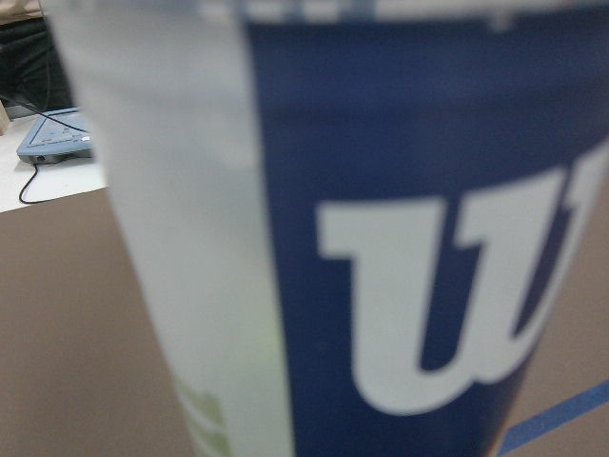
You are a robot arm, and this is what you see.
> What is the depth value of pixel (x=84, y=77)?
The camera sees pixel (x=84, y=77) at a depth of 15.2 cm.
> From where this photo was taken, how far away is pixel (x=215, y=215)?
Pixel (x=215, y=215) appears at a camera distance of 10.8 cm.
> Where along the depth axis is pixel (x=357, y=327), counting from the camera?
Relative to the camera, pixel (x=357, y=327) sits at a depth of 10.9 cm.
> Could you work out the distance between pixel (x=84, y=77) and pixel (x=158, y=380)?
Measured in 3D, the distance from pixel (x=84, y=77) to pixel (x=158, y=380) is 19.3 cm.
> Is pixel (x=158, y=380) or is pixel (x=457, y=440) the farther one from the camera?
Measured from the camera, the farther of pixel (x=158, y=380) and pixel (x=457, y=440) is pixel (x=158, y=380).
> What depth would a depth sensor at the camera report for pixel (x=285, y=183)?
The distance from the camera to pixel (x=285, y=183) comes out to 9.8 cm.
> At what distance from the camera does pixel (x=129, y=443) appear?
Relative to the camera, pixel (x=129, y=443) sits at a depth of 24.4 cm.
